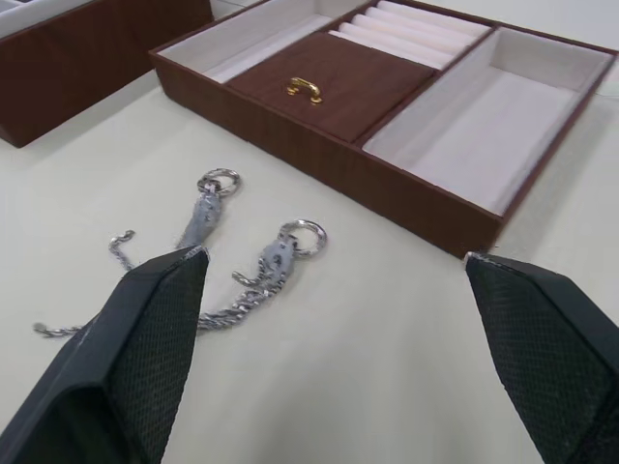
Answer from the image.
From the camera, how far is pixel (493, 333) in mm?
89 millimeters
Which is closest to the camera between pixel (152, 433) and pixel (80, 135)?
Pixel (152, 433)
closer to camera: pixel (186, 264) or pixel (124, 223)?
Pixel (186, 264)
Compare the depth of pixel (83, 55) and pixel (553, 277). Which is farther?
Pixel (83, 55)
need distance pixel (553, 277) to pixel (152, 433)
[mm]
81 millimeters
